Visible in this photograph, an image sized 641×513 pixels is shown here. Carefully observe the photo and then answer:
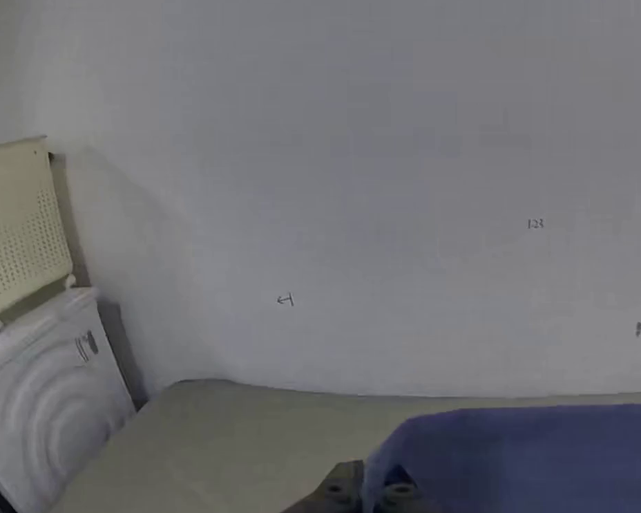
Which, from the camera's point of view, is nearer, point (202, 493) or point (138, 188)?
point (202, 493)

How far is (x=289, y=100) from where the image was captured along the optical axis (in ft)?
2.93

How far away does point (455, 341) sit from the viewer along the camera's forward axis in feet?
3.14

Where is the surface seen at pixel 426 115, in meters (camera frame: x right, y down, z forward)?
(0.228, -0.321, 0.824)

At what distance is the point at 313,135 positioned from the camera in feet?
2.96

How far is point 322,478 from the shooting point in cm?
74.0

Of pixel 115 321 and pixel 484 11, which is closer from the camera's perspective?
pixel 484 11

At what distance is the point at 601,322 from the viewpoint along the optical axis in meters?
0.84

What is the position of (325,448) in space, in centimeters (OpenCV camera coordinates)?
(0.4, 44.4, 83.9)

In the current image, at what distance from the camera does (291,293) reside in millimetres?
1041

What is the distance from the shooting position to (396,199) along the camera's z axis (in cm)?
89.8

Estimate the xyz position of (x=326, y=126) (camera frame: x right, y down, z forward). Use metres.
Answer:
(0.009, -0.305, 0.890)

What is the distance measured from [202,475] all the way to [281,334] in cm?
44.4

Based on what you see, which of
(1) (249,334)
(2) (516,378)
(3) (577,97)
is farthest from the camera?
(1) (249,334)

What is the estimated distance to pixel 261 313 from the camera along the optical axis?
1.08m

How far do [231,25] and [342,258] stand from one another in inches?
25.84

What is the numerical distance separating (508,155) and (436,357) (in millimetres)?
549

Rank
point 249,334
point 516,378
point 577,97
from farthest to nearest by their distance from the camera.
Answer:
point 249,334 > point 516,378 > point 577,97

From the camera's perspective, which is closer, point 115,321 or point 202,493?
point 202,493

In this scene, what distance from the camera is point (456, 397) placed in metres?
0.99

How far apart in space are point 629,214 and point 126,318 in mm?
1526

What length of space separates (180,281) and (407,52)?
2.845 feet

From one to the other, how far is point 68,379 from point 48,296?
0.28 metres
